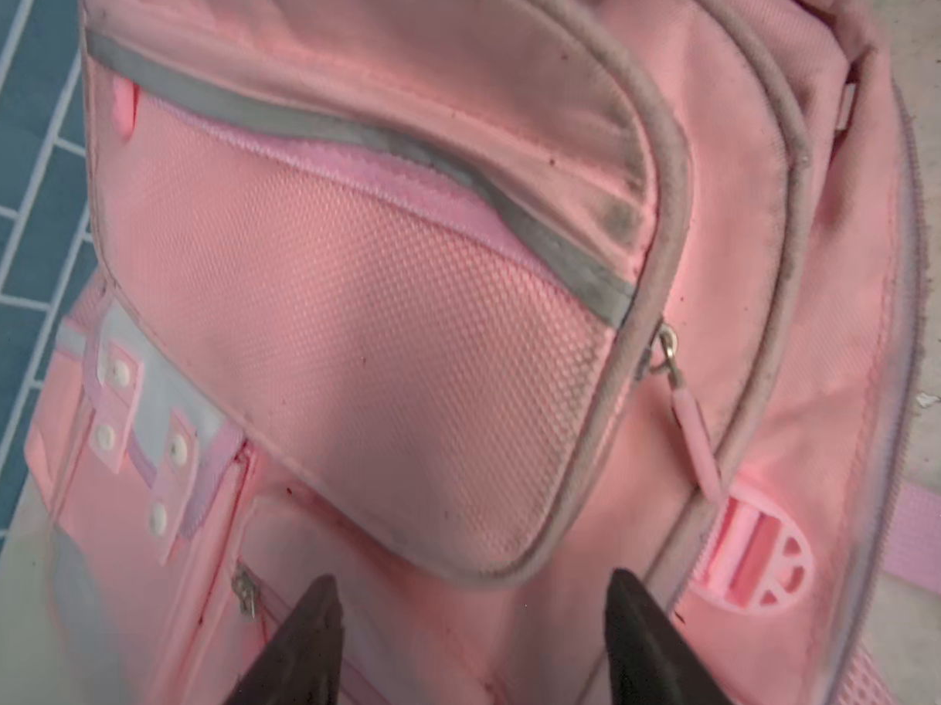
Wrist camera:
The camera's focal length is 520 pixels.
Input: Could you tell me the side and height adjustment to line the gripper up with the grey reflective strip at x=595, y=285?
Output: right: 1.1 inches, up: 1.6 inches
Input: how far do the fingers have to go forward to get to the grey reflective strip at x=595, y=285
Output: roughly 1.4 inches
